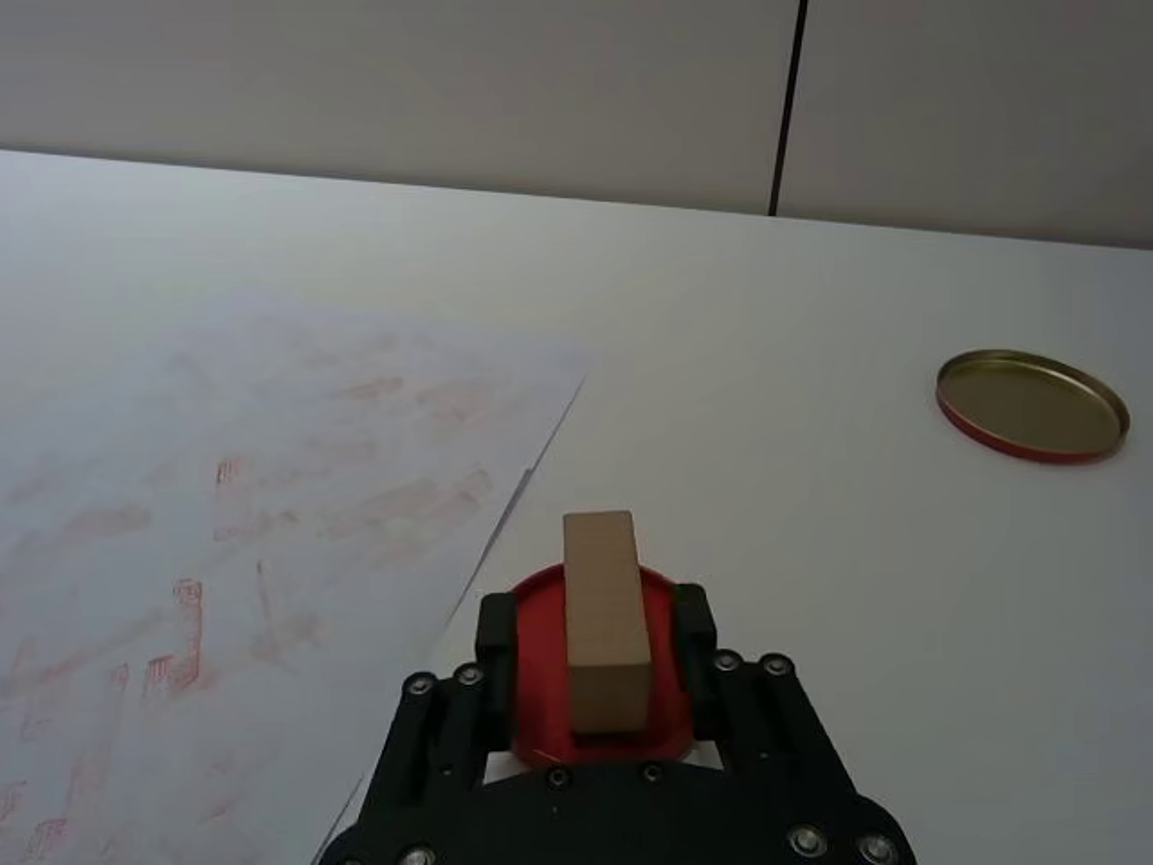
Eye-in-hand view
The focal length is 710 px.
**Question:** how long is the stamp at (604, 622)
No need to be exact.
**Answer:** 51 millimeters.

**Question:** From where the camera stands, is the stamp at (604, 622) or the paper at (236, 543) closer?
**Answer:** The stamp.

**Question:** How wide must the gripper open to fit around the stamp at (604, 622)? No need to be exact.
**Answer:** 18 millimeters.

